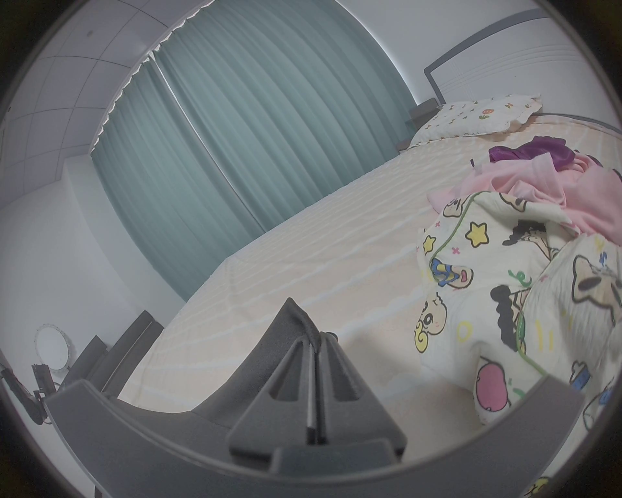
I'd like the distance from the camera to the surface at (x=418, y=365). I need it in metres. Approximately 0.103 metres.
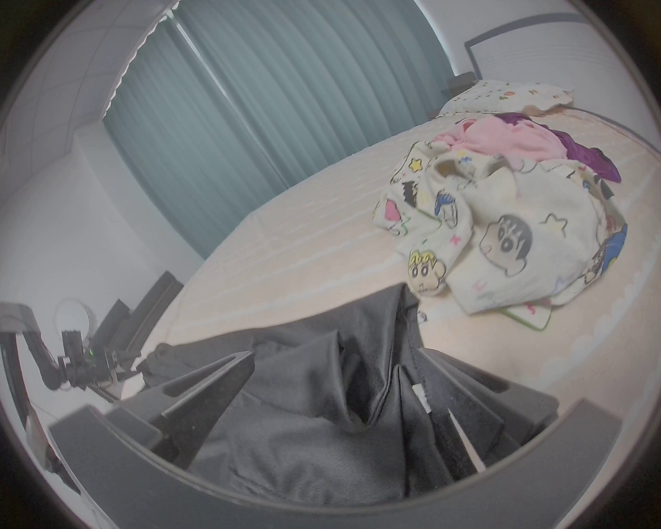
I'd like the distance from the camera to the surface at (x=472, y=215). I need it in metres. Approximately 0.116 metres.
